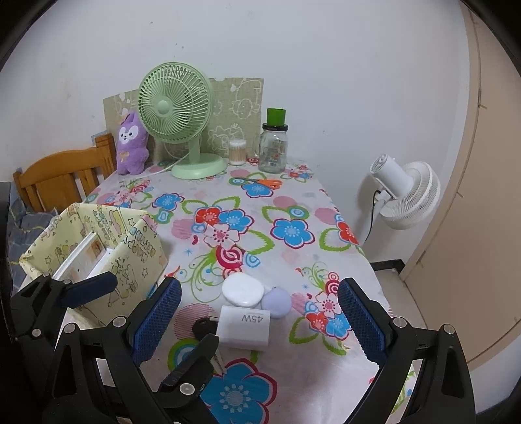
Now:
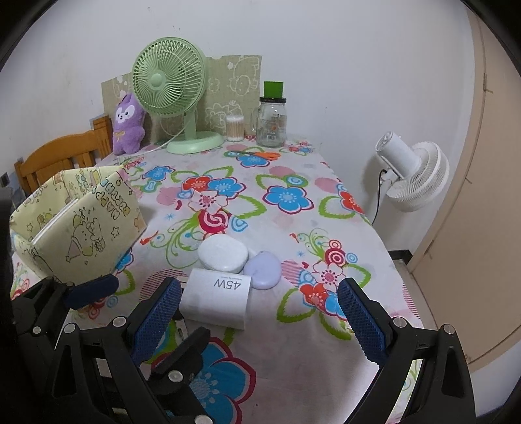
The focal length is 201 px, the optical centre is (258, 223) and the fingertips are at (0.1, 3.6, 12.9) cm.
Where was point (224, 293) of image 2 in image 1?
[251, 325]
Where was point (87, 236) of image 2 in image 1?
[123, 282]
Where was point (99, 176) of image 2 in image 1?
[120, 217]
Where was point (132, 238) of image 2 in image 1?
[157, 274]
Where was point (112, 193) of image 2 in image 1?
[141, 239]
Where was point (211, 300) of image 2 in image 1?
[240, 331]
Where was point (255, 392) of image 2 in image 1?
[277, 397]
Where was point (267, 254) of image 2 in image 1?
[279, 289]
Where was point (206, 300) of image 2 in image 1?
[237, 331]
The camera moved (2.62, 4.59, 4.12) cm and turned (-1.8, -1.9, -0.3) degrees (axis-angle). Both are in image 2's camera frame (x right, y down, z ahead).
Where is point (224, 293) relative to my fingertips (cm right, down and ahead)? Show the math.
Match in image 1: (251, 325)
Lens distortion: small
Corrected for the turn = (251, 325) rotated by (1.8, 1.9, 0.3) degrees = (257, 317)
Disparity in x = 257 - 224 = 33 px
Pixels from centre = 257 - 258 = -1 px
Depth = (focal length · move right - pixels from centre · move ahead) / disparity = (201 · 2.62 - (-1) · 4.12) / 33 = (526.62 - (-4.12)) / 33 = 530.74 / 33 = 16.1 cm
Right of the camera ≈ -2.9 cm
Down from the camera ≈ 5.9 cm
From the fingertips = (right, down, depth) - fingertips = (-2.9, 5.9, 16.1) - (0.1, 3.6, 12.9) = (-3.0, 2.3, 3.2) cm
If I closed now, would that point be between the fingertips? no
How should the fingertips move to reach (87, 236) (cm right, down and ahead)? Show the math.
Match in image 1: (123, 282)
Lens distortion: too large to triangulate
Estimated depth ≈ 14.7 cm
Right of the camera ≈ -17.3 cm
Down from the camera ≈ 1.4 cm
From the fingertips = (right, down, depth) - fingertips = (-17.3, 1.4, 14.7) - (0.1, 3.6, 12.9) = (-17.4, -2.2, 1.8) cm
If I closed now, would that point be between the fingertips? no
